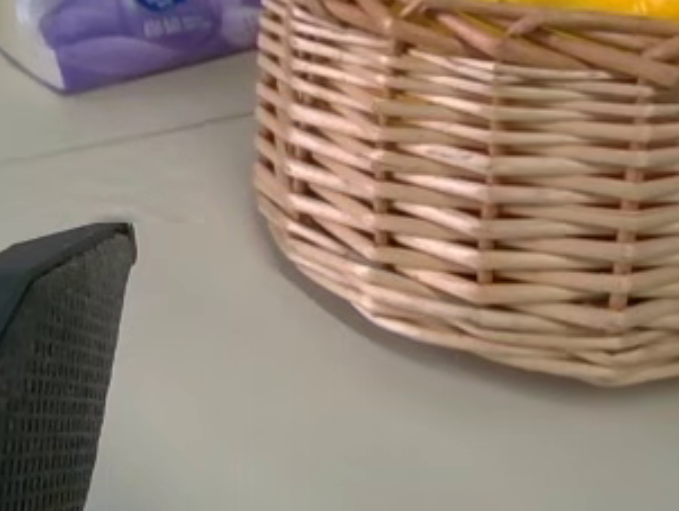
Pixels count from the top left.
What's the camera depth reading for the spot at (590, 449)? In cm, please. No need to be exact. 24 centimetres
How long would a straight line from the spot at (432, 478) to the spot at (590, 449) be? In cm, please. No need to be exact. 5 centimetres
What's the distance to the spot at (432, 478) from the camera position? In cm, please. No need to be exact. 23 centimetres
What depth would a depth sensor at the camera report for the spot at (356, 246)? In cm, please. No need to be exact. 25 centimetres
